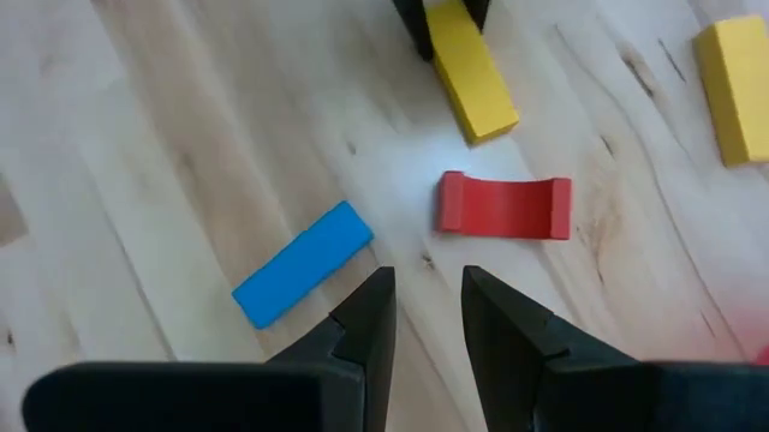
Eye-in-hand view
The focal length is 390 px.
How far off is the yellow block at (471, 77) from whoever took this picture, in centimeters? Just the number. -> 20.7
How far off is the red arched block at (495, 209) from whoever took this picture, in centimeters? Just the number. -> 20.2
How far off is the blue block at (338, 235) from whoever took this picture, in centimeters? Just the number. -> 19.9
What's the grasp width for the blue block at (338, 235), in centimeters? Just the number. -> 2.5
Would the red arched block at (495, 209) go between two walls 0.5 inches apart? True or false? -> false
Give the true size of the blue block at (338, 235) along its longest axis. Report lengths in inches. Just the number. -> 2.9
